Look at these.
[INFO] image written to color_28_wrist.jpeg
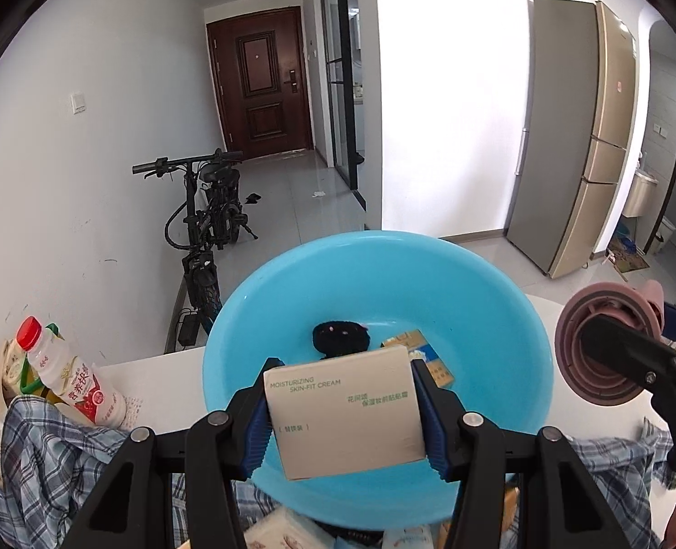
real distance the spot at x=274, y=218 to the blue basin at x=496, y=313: 210 cm
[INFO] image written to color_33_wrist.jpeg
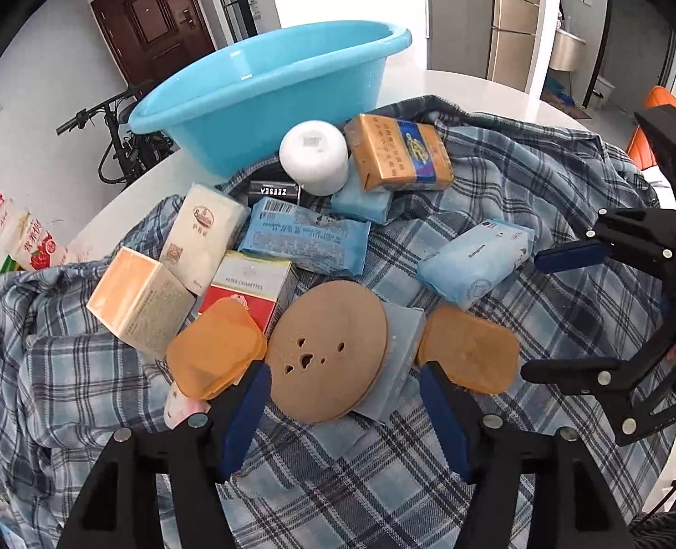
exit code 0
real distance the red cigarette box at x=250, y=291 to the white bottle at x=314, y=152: 9 cm
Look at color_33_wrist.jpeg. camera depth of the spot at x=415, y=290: 18 cm
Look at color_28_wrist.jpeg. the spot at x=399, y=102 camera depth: 112 cm
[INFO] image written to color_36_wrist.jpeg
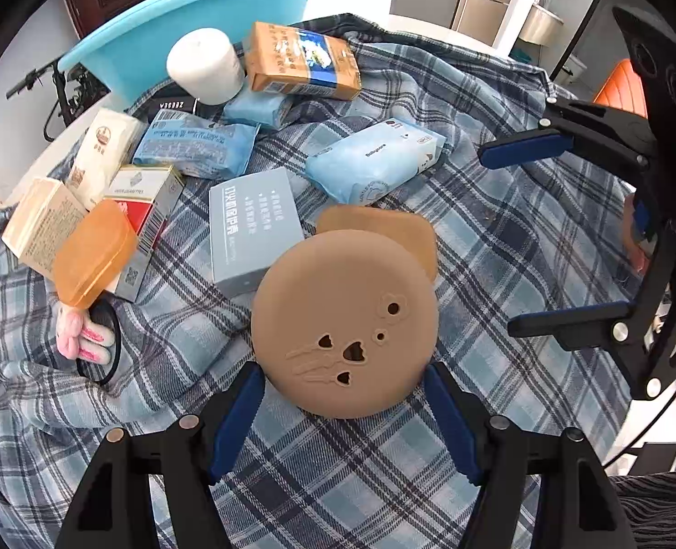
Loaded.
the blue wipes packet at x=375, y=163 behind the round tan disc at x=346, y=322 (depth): 4 cm
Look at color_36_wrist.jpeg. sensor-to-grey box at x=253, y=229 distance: 13 cm
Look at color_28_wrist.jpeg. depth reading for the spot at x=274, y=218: 218 cm
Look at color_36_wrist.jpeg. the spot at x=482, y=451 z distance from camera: 6 cm
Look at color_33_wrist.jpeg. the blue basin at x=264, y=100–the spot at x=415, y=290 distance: 17 cm
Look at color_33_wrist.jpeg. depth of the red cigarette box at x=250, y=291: 18 cm
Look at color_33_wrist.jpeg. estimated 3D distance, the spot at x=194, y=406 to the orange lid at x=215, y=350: 4 cm
